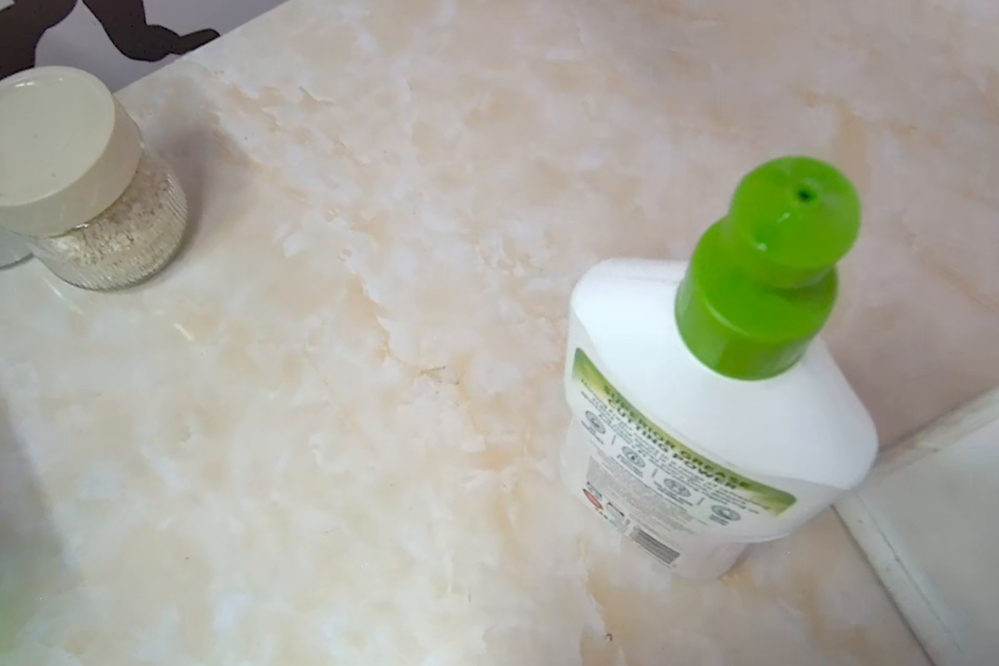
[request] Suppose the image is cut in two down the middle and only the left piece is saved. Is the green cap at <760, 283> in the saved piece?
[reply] No
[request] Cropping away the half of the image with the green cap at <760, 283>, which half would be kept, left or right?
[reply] Left
